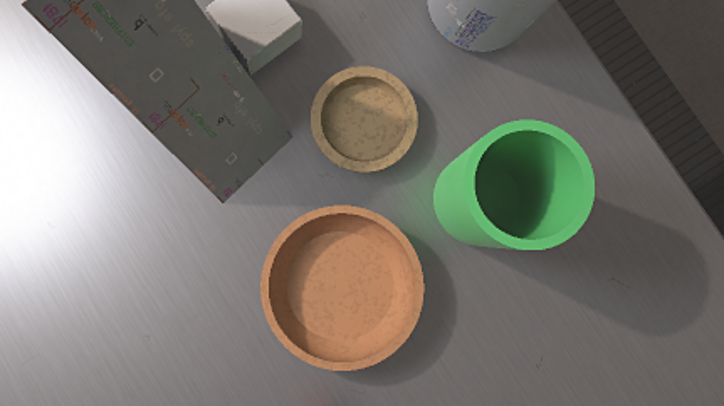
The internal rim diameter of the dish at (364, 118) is 42 mm.
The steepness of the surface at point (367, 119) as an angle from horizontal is 0°.
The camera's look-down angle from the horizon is 84°.
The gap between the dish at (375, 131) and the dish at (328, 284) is 18 mm.
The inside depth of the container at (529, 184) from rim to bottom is 87 mm.
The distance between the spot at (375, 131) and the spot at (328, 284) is 78 mm.
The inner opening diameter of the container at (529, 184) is 43 mm.
